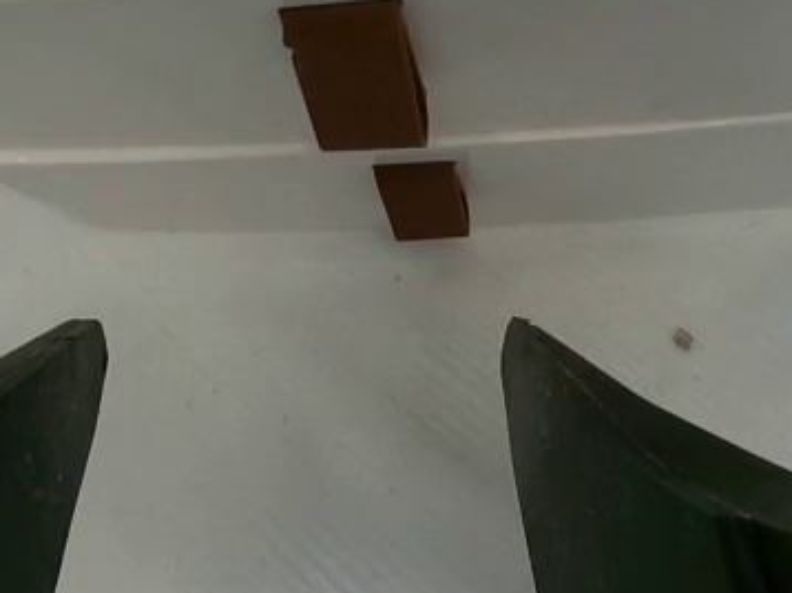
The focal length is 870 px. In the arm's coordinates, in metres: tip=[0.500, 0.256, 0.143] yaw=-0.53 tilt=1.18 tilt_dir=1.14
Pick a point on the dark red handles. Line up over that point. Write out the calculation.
Dark red handles: pixel (355, 71)
Spot straight below the gripper: (404, 411)
Error right in the picture ≈ 0.012 m (measured parallel to the ground, though from here the point appears left of the landing spot)
Error up in the picture ≈ 0.043 m
Picture right, in the arm's axes = (cos(yaw), sin(yaw)) = (cos(-0.53), sin(-0.53)) = (0.863, -0.506)
Picture up, in the arm's axes = (-sin(yaw), cos(yaw)) = (0.506, 0.863)
Move = error right × picture right + error up × picture up = 0.012 × (0.863, -0.506) + 0.043 × (0.506, 0.863) = (0.032, 0.031) m
New position = tip + move = (0.500, 0.256) + (0.032, 0.031) = (0.532, 0.287) m
Distance to move = √(0.032² + 0.031²) = 0.045 m
Lined up to begin with (within 0.02 m)? 0.045 ≥ 0.02, so no
